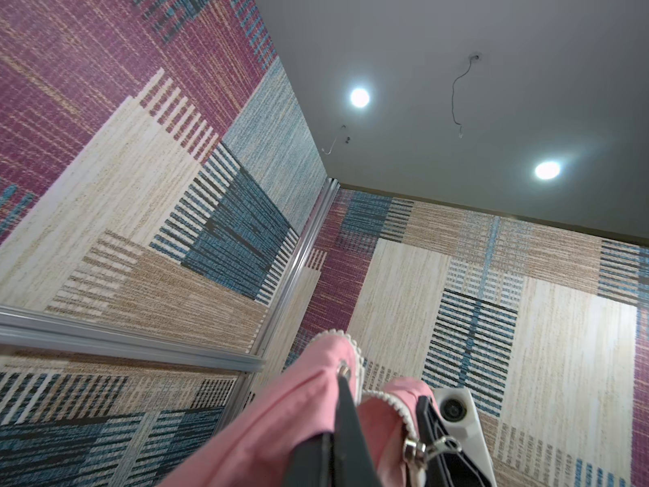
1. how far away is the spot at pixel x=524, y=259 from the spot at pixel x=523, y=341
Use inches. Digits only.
7.1
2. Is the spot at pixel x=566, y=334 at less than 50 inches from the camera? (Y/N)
Y
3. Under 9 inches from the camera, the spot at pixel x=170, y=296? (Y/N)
N
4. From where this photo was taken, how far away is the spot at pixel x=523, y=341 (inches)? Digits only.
23.0
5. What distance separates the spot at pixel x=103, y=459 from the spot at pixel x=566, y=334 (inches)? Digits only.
35.7
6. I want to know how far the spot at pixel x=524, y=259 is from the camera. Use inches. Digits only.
25.2
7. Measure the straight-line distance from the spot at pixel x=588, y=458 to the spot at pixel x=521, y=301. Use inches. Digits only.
10.6
